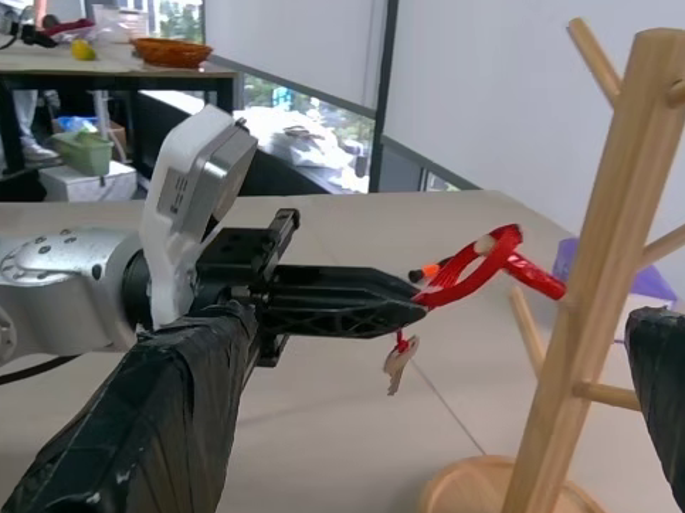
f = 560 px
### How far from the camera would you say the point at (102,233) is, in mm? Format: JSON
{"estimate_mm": 281}

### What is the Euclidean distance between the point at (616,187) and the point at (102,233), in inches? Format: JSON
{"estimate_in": 9.3}

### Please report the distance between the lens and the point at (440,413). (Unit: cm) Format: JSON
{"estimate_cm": 43.1}

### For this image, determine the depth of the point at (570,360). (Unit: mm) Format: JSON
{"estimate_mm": 243}

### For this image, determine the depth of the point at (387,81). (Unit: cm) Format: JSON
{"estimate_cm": 131.1}

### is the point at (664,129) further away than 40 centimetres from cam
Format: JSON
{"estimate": false}

